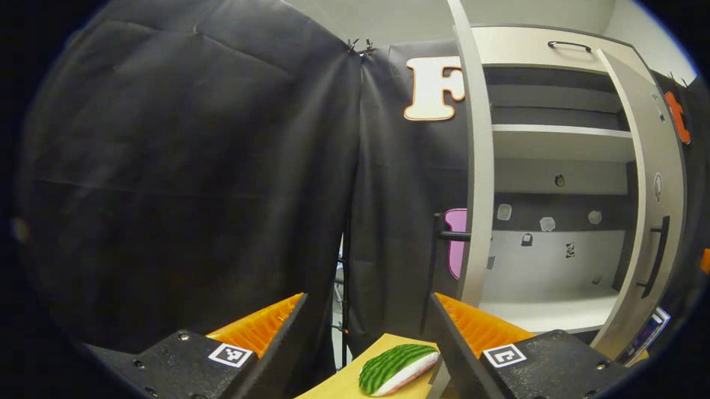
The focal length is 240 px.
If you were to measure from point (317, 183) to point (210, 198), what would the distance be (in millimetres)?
303

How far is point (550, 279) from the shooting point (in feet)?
1.57

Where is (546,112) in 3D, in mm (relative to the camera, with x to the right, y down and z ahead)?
(570, -295, 499)

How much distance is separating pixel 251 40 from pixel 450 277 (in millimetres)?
979

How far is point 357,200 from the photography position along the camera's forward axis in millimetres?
774

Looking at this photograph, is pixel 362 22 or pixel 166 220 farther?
pixel 362 22

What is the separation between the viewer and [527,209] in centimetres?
54.6

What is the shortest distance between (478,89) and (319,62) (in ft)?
2.13

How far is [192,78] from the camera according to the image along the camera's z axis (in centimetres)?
33.7

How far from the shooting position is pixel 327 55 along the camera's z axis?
2.154 feet

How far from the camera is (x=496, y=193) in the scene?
602mm

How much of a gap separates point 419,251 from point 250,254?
52.8 centimetres

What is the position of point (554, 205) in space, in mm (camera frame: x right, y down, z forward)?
(558, 25, 500)

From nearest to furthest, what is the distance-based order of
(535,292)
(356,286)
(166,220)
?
(166,220) < (535,292) < (356,286)

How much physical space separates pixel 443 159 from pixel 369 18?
194.4 cm

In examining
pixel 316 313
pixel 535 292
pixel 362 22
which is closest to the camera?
pixel 535 292

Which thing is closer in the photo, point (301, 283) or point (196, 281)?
point (196, 281)

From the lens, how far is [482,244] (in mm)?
156

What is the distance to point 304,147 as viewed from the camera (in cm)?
60.3

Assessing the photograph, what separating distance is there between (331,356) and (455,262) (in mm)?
716

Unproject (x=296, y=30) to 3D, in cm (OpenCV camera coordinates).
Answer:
(-18.9, -57.1, 53.1)

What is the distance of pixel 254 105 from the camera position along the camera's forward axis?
0.47 metres

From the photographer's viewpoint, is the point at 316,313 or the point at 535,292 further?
the point at 316,313
